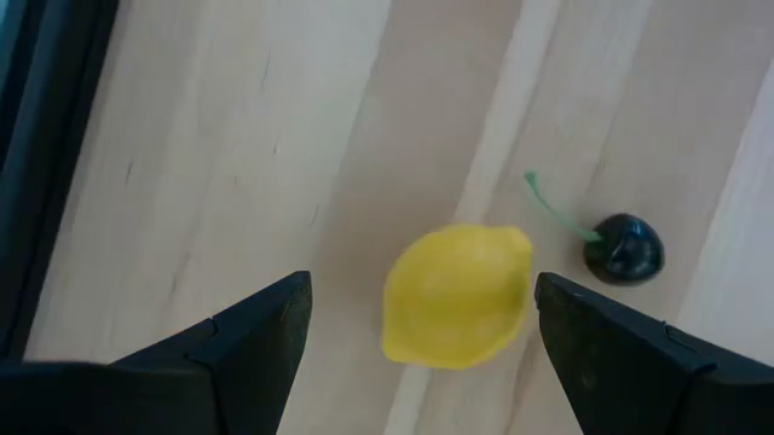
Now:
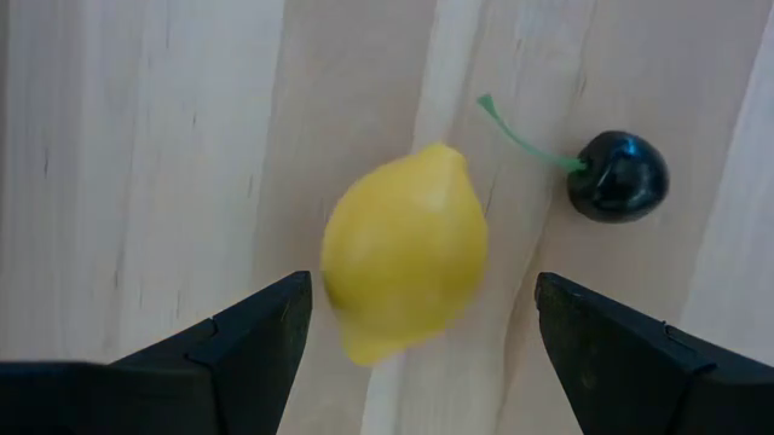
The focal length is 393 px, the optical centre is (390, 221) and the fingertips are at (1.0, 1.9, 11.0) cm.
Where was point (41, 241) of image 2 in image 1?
[109, 244]
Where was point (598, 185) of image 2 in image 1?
[611, 256]
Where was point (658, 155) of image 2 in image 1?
[657, 237]
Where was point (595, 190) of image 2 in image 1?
[609, 260]
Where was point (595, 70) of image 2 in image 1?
[612, 159]
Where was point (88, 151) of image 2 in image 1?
[170, 170]
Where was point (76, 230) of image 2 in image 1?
[144, 238]
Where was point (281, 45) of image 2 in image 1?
[361, 102]
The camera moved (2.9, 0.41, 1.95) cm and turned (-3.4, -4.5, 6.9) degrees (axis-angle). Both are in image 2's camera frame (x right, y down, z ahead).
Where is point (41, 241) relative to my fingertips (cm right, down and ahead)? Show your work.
In image 1: (109, 244)
Lens distortion: small
Without the rotation = (109, 244) rotated by (3.4, 4.5, -6.9) degrees = (157, 250)
Parallax in x = 157 - 41 = 116 px
Pixels from centre = 157 - 390 = -233 px
Depth = (focal length * move right - pixels from centre * move ahead) / parallax = (393 * 2.9 - (-233) * 1.95) / 116 = (1139.7 - (-454.35)) / 116 = 1594.05 / 116 = 13.7 cm
Right of the camera = (x - centre x) * depth / focal length = (41 - 390) * 13.7 / 393 = -12.2 cm
Down from the camera = (y - centre y) * depth / focal length = (241 - 221) * 13.7 / 393 = 0.7 cm
From the fingertips = (right, down, depth) - fingertips = (-12.2, 0.7, 13.7) - (1.0, 1.9, 11.0) = (-13.2, -1.2, 2.7) cm
Would closing now pinch that exact spot? no
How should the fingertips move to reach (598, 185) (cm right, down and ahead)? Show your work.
In image 1: (611, 256)
Lens distortion: small
Without the rotation = (611, 256) rotated by (3.4, 4.5, -6.9) degrees = (655, 204)
Parallax in x = 655 - 598 = 57 px
Pixels from centre = 655 - 390 = 265 px
Depth = (focal length * move right - pixels from centre * move ahead) / parallax = (393 * 2.9 - 265 * 1.95) / 57 = (1139.7 - 516.75) / 57 = 622.95 / 57 = 10.9 cm
Right of the camera = (x - centre x) * depth / focal length = (598 - 390) * 10.9 / 393 = 5.8 cm
Down from the camera = (y - centre y) * depth / focal length = (185 - 221) * 10.9 / 393 = -1.0 cm
From the fingertips = (right, down, depth) - fingertips = (5.8, -1.0, 10.9) - (1.0, 1.9, 11.0) = (4.8, -2.9, -0.1) cm
Would closing now pinch that exact spot? no
